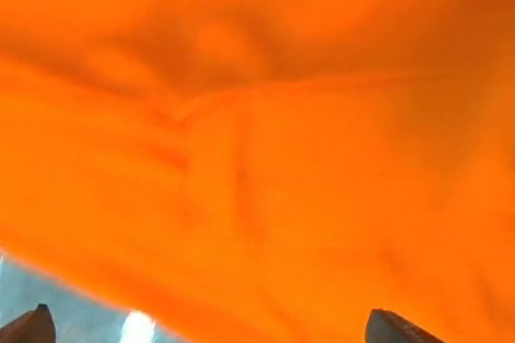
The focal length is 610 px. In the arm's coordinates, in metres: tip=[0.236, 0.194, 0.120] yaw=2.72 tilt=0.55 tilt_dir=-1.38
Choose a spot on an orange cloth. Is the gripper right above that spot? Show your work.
Orange cloth: at (266, 104)
Spot straight below the gripper: (296, 192)
Gap right in the image ≈ -0.012 m
Gap up in the image ≈ 0.034 m
Image right, in the arm's axes = (cos(yaw), sin(yaw)) = (cos(2.72), sin(2.72)) = (-0.912, 0.409)
Image up, in the arm's axes = (-sin(yaw), cos(yaw)) = (-0.409, -0.912)
Move = gap right * image right + gap up * image up = -0.012 * (-0.912, 0.409) + 0.034 * (-0.409, -0.912) = (-0.003, -0.036) m
New position = tip + move = (0.236, 0.194) + (-0.003, -0.036) = (0.233, 0.158) m
Distance to move = sqrt((-0.003)^2 + (-0.036)^2) = 0.036 m
Lined up (within 0.02 m)? 0.036 >= 0.02, so no
